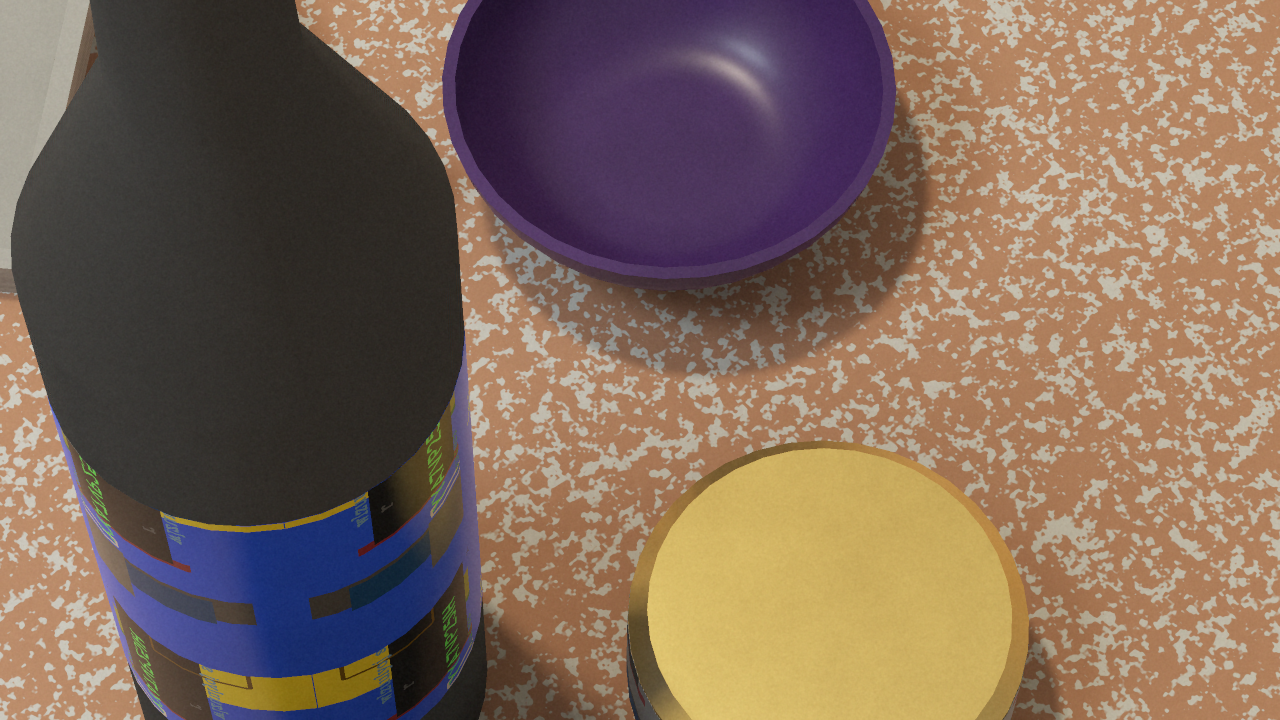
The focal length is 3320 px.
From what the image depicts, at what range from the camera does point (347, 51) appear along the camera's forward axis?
80.8 centimetres

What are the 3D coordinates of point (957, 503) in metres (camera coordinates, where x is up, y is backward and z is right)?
(-0.031, -0.711, 0.068)

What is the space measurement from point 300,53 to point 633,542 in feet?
0.823

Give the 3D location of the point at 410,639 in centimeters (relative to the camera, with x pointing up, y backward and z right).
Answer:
(-5.4, -64.5, -4.5)

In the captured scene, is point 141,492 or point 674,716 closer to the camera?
point 141,492

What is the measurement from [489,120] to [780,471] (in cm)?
12.3

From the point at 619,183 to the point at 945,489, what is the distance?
0.123 meters

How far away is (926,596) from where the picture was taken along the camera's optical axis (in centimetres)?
70.0

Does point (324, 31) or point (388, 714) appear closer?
point (388, 714)

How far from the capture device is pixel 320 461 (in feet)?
1.851

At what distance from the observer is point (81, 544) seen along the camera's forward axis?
2.436ft

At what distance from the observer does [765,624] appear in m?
0.697

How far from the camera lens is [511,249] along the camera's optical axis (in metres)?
0.781

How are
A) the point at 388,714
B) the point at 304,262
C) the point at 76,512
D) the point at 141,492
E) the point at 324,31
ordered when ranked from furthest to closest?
the point at 324,31 → the point at 76,512 → the point at 388,714 → the point at 141,492 → the point at 304,262

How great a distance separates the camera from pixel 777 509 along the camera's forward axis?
710mm

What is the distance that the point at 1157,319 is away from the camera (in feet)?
2.541

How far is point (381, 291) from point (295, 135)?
1.45 inches
